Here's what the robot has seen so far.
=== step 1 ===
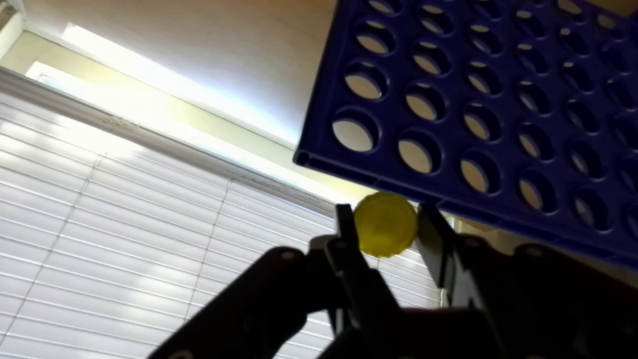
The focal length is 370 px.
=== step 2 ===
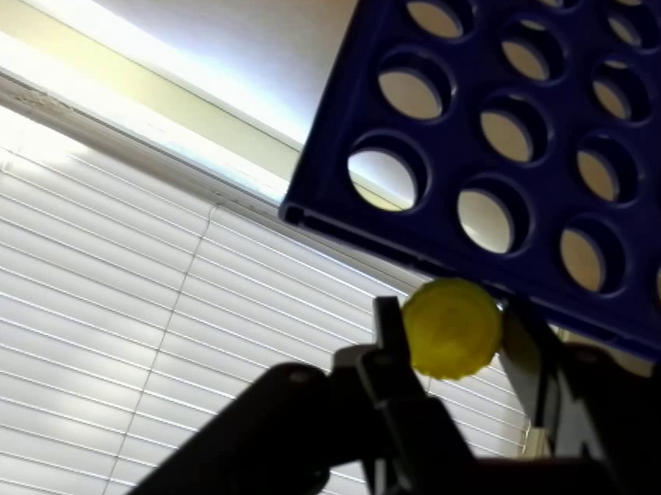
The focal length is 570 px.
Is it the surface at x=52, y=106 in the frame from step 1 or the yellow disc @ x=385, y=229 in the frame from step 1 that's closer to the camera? yellow disc @ x=385, y=229 in the frame from step 1
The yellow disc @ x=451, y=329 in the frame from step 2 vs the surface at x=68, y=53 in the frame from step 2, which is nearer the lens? yellow disc @ x=451, y=329 in the frame from step 2
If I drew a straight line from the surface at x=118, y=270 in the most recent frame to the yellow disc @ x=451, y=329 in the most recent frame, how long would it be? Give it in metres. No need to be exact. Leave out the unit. 0.48
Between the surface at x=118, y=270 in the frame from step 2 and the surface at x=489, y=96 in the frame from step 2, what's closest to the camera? surface at x=489, y=96 in the frame from step 2
